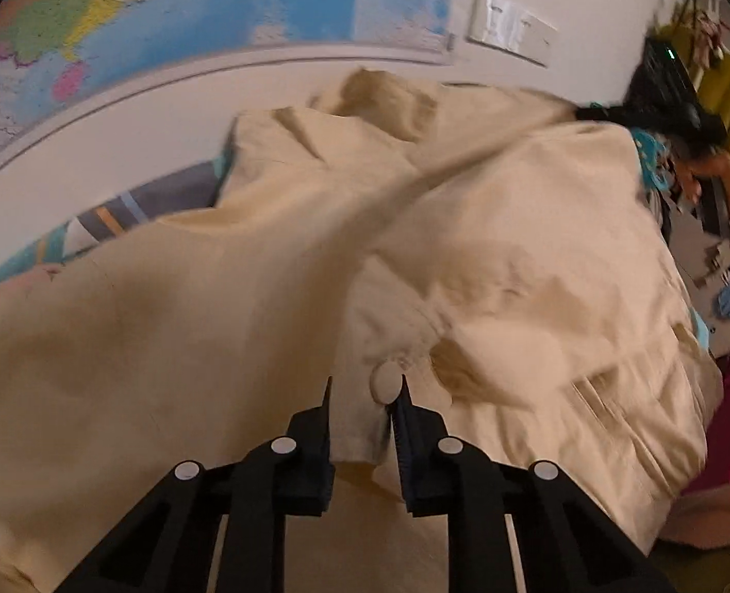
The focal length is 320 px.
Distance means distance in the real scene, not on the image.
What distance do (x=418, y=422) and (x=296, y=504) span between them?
42 mm

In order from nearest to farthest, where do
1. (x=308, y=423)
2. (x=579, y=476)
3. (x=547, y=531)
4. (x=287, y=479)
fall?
(x=547, y=531), (x=287, y=479), (x=308, y=423), (x=579, y=476)

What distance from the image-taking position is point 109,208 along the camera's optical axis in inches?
9.00

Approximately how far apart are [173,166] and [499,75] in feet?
1.538

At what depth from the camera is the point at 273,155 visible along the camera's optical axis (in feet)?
0.843

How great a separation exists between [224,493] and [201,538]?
0.047 feet

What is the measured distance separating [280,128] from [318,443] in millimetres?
292

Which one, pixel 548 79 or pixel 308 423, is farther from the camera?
pixel 548 79

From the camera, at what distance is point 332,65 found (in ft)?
0.875

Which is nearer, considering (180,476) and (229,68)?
(180,476)

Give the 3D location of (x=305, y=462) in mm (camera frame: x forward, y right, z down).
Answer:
(72, -15, 42)

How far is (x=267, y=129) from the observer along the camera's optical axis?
27.2 cm

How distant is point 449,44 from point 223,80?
278mm

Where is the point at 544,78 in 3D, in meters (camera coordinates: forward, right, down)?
(0.410, 0.330, -0.405)

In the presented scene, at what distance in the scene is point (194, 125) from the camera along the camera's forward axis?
24.1 cm

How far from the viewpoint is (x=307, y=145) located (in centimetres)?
27.0

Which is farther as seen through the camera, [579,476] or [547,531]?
[579,476]

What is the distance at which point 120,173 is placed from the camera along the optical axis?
223mm

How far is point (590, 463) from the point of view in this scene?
15.5 cm

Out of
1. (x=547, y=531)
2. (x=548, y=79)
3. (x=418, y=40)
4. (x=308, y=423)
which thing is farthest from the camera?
(x=548, y=79)

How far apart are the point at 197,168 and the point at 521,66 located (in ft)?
1.653

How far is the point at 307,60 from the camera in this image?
0.250m

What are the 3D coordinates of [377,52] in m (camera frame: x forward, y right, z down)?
(0.275, 0.014, -0.271)
